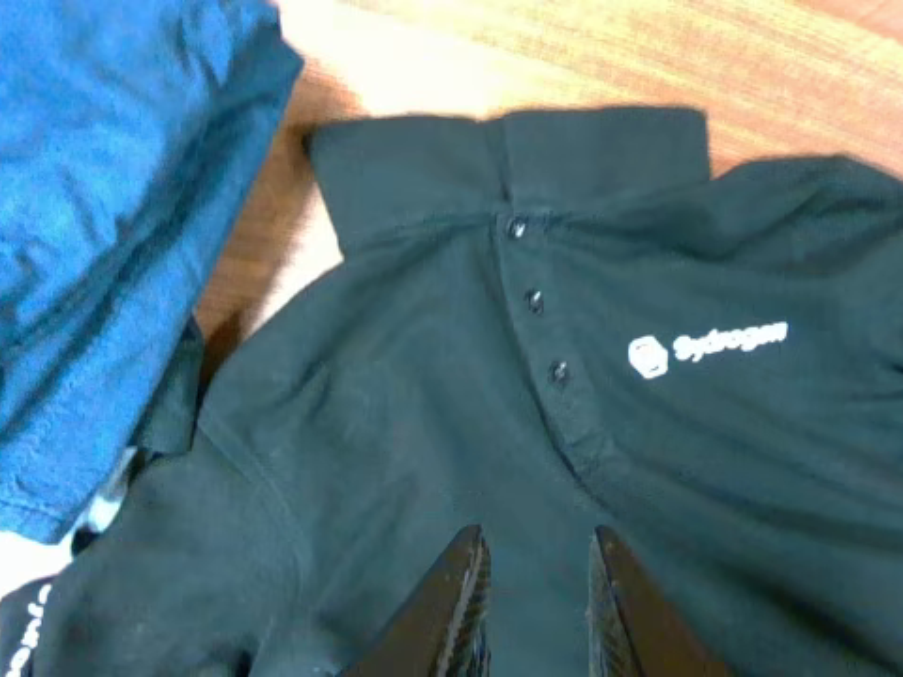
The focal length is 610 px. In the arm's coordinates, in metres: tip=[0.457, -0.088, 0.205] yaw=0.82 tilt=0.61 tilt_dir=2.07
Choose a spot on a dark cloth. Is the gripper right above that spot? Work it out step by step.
Dark cloth: at (441, 401)
Spot straight below the gripper: (450, 458)
Offset right in the image ≈ -0.005 m
Offset up in the image ≈ 0.027 m
Image right, in the arm's axes = (cos(yaw), sin(yaw)) = (cos(0.82), sin(0.82)) = (0.682, 0.731)
Image up, in the arm's axes = (-sin(yaw), cos(yaw)) = (-0.731, 0.682)
Move = offset right × image right + offset up × image up = -0.005 × (0.682, 0.731) + 0.027 × (-0.731, 0.682) = (-0.023, 0.015) m
Target = tip + move = (0.457, -0.088) + (-0.023, 0.015) = (0.434, -0.073) m
Length of the move = √((-0.023)² + 0.015²) = 0.027 m
Lined up (within 0.02 m)? 0.027 ≥ 0.02, so no
